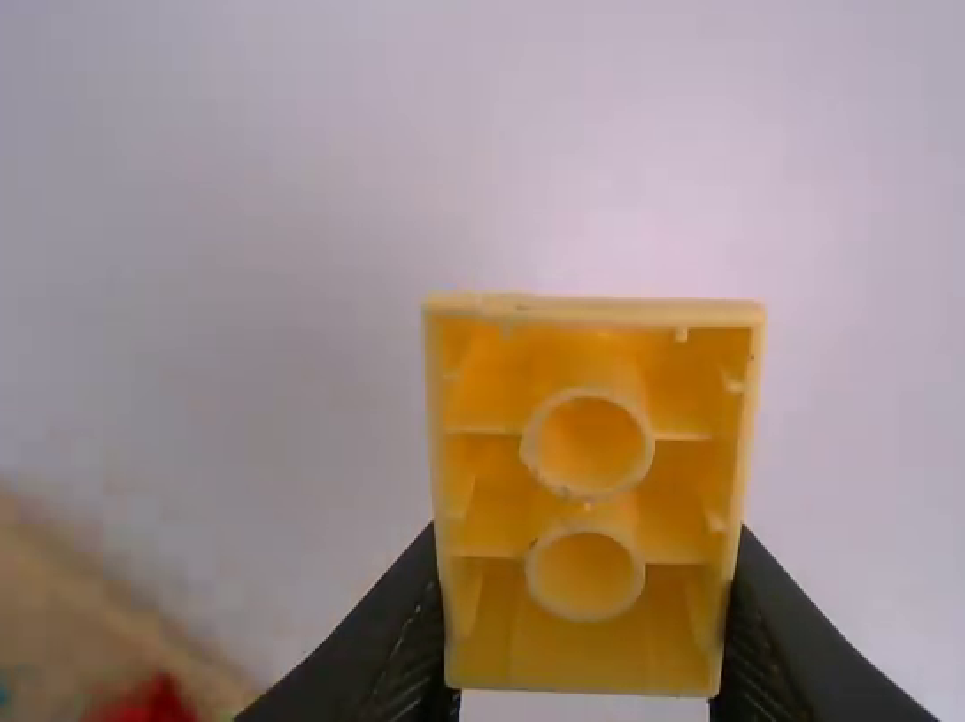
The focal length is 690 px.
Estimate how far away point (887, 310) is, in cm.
27.4
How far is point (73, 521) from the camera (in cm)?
23.6
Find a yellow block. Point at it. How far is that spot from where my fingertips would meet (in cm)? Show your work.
Where the fingertips would meet: pixel (574, 554), depth ≈ 9.5 cm
Yellow block: pixel (594, 491), depth ≈ 7.1 cm
Forward = object depth − fingertip depth = 7.1 − 9.5 = -2.4 cm
Right of the fingertips ≈ 0.2 cm
Down from the fingertips ≈ -1.5 cm
Total distance = √(forward² + right² + down²) = √((-2.4)² + 0.2² + (-1.5)²) = 2.8 cm
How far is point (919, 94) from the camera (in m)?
0.272
